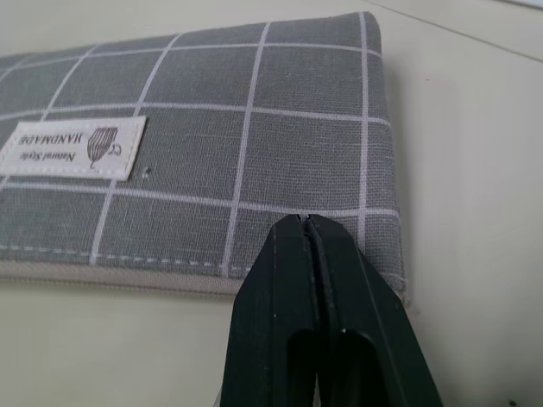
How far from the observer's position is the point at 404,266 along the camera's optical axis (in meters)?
0.100

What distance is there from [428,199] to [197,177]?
2.97 inches

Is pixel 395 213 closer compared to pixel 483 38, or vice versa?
pixel 395 213

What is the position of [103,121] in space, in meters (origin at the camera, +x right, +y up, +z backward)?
(-0.061, 0.030, -0.121)

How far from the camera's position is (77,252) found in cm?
9.7

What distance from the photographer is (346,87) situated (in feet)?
0.408

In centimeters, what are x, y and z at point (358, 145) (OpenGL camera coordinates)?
(2.8, 1.9, -11.2)

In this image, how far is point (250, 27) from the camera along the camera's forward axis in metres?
0.148

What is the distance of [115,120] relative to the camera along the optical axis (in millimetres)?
121

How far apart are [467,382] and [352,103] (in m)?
0.090

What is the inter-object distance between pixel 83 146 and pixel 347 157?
3.52 inches

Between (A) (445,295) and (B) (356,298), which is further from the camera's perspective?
(A) (445,295)

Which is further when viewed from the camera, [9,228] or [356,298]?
[9,228]

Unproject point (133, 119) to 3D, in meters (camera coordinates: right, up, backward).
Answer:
(-0.049, 0.030, -0.120)

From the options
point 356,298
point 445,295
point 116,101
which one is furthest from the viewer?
point 116,101

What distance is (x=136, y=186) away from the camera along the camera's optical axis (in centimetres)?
10.6

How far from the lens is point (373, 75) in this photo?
5.12 inches

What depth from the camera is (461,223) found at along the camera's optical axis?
0.106 metres

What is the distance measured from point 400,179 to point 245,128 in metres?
0.057

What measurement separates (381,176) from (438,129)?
4.6 cm

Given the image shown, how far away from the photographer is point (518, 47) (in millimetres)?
164

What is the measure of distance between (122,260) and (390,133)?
0.309 feet

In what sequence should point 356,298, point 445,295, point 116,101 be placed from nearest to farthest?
1. point 356,298
2. point 445,295
3. point 116,101
